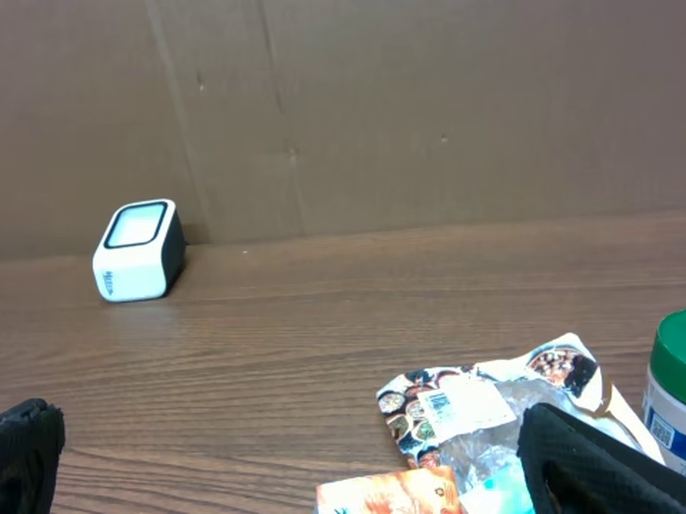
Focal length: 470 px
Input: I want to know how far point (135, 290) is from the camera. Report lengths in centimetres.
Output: About 54.8 cm.
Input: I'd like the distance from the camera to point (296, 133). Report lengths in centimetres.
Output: Looks like 60.2 cm.
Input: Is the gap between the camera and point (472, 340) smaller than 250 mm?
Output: No
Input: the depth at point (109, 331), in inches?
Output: 19.5 in or so.
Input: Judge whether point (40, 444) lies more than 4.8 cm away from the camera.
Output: Yes
